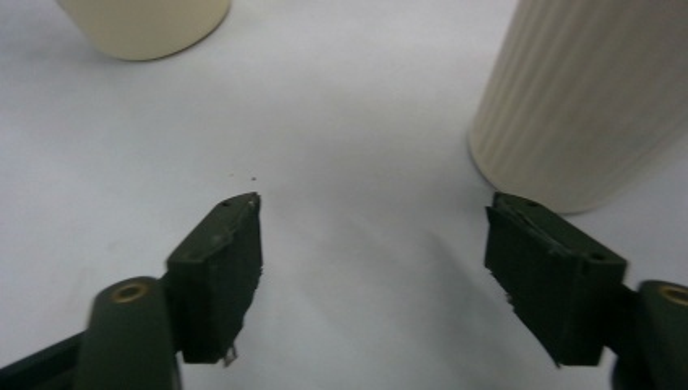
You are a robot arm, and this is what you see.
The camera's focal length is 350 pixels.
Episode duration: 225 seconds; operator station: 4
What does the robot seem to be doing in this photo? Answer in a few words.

Possibly reaching toward objects on a table

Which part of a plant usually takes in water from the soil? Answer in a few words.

The roots

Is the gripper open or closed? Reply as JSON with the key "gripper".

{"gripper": "open"}

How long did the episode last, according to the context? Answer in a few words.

225 seconds

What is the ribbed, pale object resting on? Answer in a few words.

A white surface

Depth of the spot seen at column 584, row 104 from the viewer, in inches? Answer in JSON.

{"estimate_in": 3.4}

